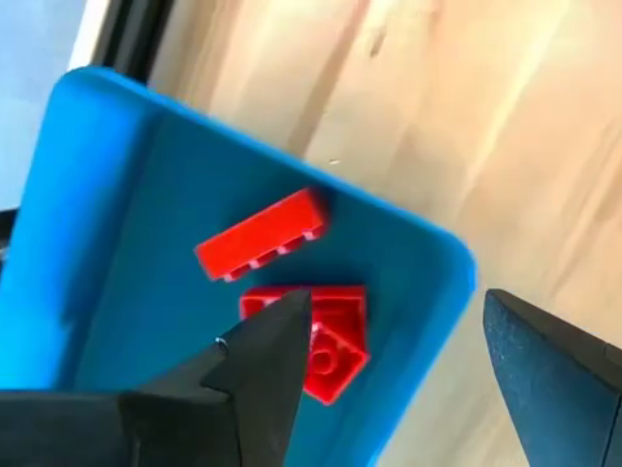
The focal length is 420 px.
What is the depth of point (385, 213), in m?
0.229
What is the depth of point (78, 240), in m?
0.218
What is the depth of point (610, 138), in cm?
21.2
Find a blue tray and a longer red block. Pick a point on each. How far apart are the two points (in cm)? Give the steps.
Blue tray: at (92, 222), depth ≈ 22.2 cm
Longer red block: at (261, 236), depth ≈ 20.4 cm
Difference in the image plane ≈ 9.5 cm
Depth difference = 22.2 − 20.4 = 1.8 cm
Total distance = √(difference in the image plane² + depth difference²) = √(9.5² + 1.8²) = 9.7 cm
